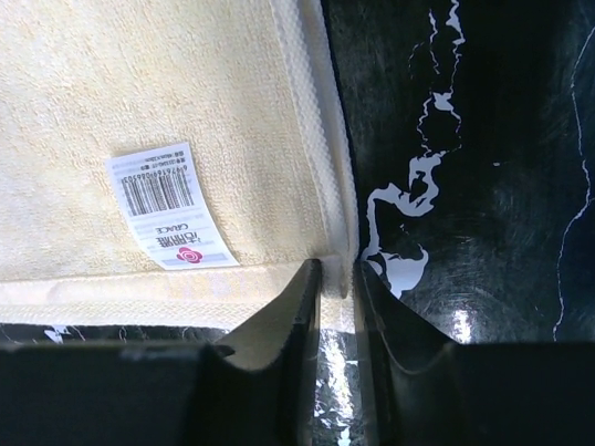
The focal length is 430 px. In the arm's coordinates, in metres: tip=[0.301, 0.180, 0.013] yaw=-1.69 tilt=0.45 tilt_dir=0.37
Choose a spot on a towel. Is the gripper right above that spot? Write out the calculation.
Towel: at (124, 49)
Going straight down, the gripper lands at: (336, 271)
Gap right in the image ≈ -0.055 m
Gap up in the image ≈ 0.073 m
Image right, in the arm's axes = (cos(yaw), sin(yaw)) = (cos(-1.69), sin(-1.69)) = (-0.119, -0.993)
Image up, in the arm's axes = (-sin(yaw), cos(yaw)) = (0.993, -0.119)
Move = gap right · image right + gap up · image up = -0.055 · (-0.119, -0.993) + 0.073 · (0.993, -0.119) = (0.079, 0.046) m
Goal = tip + move = (0.301, 0.180) + (0.079, 0.046) = (0.380, 0.226) m
Distance to move = √(0.079² + 0.046²) = 0.091 m
Lined up (within 0.02 m)? 0.091 ≥ 0.02, so no
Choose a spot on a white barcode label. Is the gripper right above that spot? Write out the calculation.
White barcode label: at (156, 187)
Going straight down, the gripper lands at: (336, 271)
Gap right in the image ≈ -0.054 m
Gap up in the image ≈ 0.032 m
Image right, in the arm's axes = (cos(yaw), sin(yaw)) = (cos(-1.69), sin(-1.69)) = (-0.119, -0.993)
Image up, in the arm's axes = (-sin(yaw), cos(yaw)) = (0.993, -0.119)
Move = gap right · image right + gap up · image up = -0.054 · (-0.119, -0.993) + 0.032 · (0.993, -0.119) = (0.038, 0.050) m
Goal = tip + move = (0.301, 0.180) + (0.038, 0.050) = (0.339, 0.230) m
Distance to move = √(0.038² + 0.050²) = 0.063 m
Lined up (within 0.02 m)? 0.063 ≥ 0.02, so no
